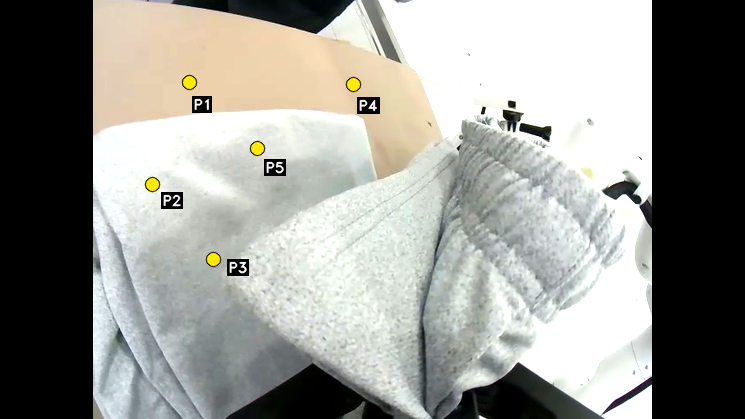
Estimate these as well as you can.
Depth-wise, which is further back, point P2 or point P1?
point P1
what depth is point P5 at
around 9.3 inches
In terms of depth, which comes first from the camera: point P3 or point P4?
point P3
